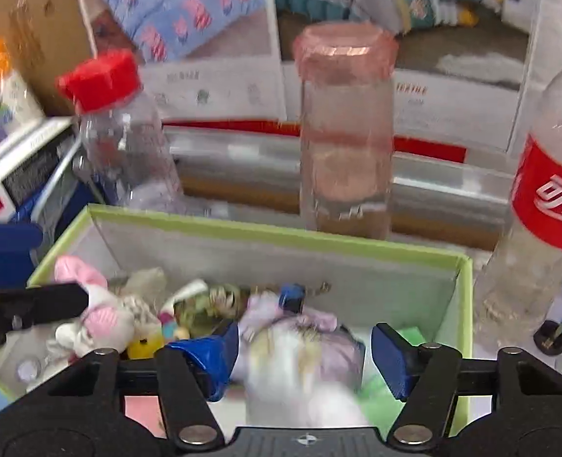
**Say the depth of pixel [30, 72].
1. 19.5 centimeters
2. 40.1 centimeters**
2

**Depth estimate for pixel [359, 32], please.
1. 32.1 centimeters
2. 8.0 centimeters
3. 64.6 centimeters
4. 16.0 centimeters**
4

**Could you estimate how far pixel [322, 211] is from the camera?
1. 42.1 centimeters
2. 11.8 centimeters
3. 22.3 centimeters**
3

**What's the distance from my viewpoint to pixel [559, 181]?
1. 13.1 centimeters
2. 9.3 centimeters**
1

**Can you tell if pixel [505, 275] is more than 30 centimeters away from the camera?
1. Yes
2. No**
2

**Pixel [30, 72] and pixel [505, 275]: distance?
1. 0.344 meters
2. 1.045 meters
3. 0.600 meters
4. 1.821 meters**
3

